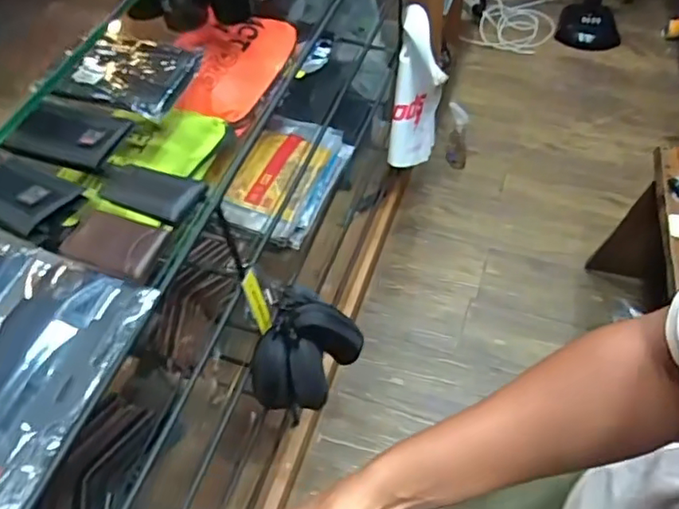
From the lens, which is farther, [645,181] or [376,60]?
[645,181]

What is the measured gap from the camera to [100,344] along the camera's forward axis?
0.598 meters

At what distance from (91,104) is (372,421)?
971mm

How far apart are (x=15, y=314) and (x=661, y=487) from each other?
65.6cm

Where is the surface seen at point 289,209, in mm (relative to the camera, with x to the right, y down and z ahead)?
(-86, -78, 1031)

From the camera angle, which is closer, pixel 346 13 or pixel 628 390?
pixel 628 390

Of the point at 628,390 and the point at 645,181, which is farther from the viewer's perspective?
the point at 645,181

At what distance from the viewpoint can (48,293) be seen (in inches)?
25.05

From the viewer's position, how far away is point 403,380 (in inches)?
58.79

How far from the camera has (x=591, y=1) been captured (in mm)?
2258

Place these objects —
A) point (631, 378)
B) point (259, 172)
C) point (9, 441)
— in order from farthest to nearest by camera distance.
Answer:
point (259, 172)
point (9, 441)
point (631, 378)

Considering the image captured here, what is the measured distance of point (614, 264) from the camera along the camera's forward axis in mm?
1584

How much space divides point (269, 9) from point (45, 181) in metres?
0.594

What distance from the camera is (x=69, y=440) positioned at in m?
0.564

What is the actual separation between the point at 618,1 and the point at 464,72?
2.522 feet

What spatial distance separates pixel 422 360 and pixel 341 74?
796mm

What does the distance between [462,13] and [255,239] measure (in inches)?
62.77

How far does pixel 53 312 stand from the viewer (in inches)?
24.63

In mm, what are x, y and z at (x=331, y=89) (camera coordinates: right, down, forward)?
(-21, -464, 1658)

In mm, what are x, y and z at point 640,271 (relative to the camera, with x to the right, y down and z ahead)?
(808, 46, 1558)

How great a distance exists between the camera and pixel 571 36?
2268 mm

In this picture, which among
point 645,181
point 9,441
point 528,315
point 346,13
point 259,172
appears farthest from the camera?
point 645,181

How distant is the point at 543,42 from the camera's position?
2265 millimetres
